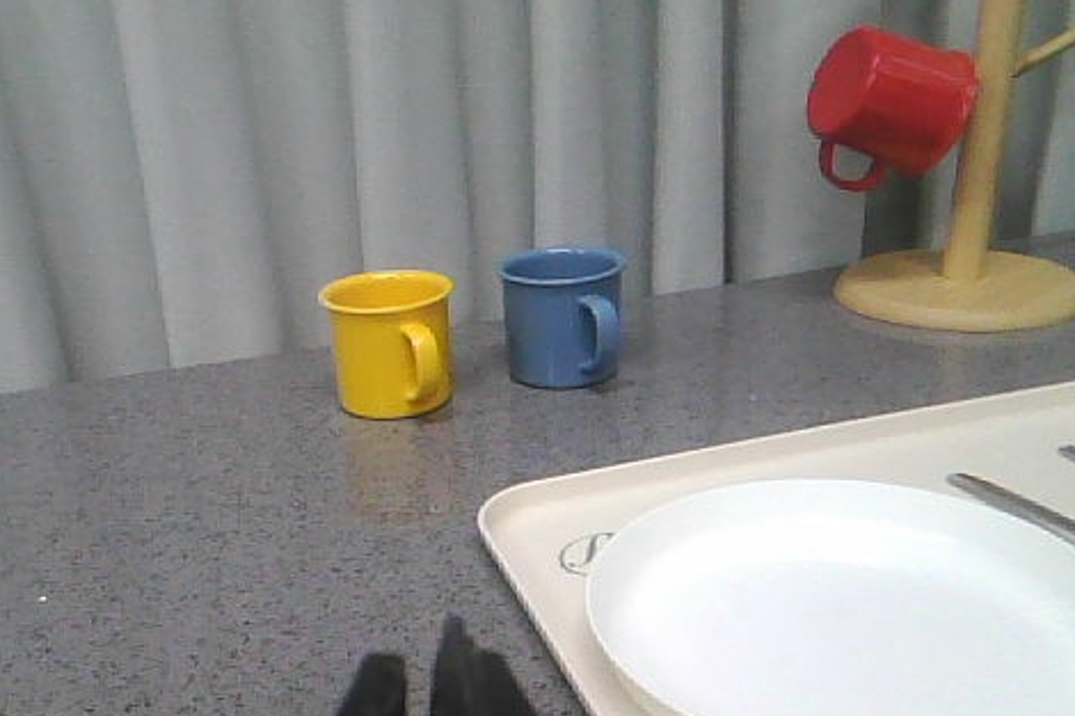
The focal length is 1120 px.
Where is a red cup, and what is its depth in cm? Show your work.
Pixel: (890, 94)
Edges: (811, 94), (959, 135)
Size in pixels = sqrt((959 - 811)^2 + (135 - 94)^2) = 154 px
Real size ≈ 8.9 cm
Distance = focal length * real size / size in pixels = 1120 * 8.9 / 154 = 64.7 cm
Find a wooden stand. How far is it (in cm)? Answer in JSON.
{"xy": [968, 287], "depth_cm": 73.2}
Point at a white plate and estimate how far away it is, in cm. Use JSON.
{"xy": [865, 641], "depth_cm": 40.5}
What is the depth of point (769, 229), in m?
0.82
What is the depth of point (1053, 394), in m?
0.57
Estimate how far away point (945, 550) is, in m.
0.45
